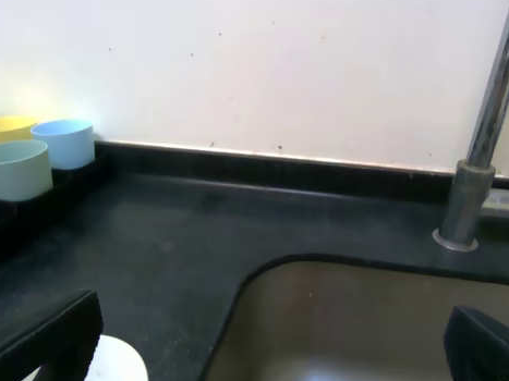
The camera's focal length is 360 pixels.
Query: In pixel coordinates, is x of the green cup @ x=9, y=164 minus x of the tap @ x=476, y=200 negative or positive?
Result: negative
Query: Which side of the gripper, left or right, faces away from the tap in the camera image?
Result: left
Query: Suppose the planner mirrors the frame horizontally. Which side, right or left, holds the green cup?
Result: right
